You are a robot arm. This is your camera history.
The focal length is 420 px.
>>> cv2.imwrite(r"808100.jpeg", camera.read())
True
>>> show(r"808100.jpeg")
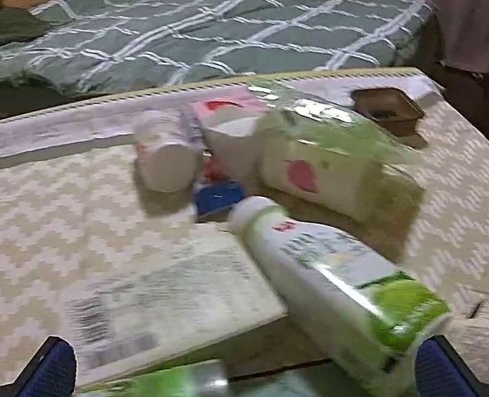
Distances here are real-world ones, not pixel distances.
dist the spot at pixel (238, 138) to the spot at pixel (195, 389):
8.4 inches
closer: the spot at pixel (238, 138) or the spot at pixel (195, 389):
the spot at pixel (195, 389)
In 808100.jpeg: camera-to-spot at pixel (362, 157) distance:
10.9 inches
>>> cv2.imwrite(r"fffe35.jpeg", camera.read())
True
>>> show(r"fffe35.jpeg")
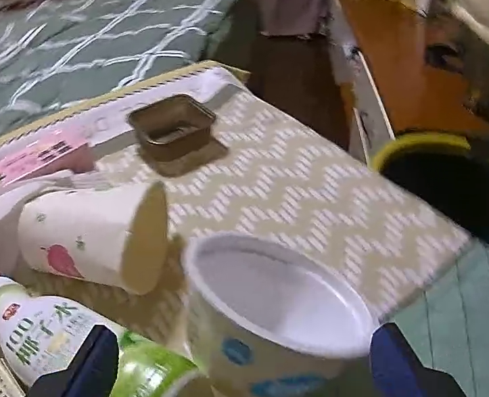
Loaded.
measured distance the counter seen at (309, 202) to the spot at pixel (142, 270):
5.6 inches
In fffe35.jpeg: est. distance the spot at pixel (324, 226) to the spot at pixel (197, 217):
3.7 inches
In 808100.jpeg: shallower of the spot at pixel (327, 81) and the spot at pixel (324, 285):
the spot at pixel (324, 285)
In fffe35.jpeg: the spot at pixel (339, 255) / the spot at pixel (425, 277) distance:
2.4 inches
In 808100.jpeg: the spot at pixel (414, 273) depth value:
10.6 inches
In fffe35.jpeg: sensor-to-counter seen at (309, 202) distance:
12.5 inches
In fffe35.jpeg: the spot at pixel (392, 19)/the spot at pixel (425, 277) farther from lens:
the spot at pixel (392, 19)
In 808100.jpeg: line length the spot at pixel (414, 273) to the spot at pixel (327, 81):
11.5 inches
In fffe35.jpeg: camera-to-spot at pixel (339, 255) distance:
10.8 inches
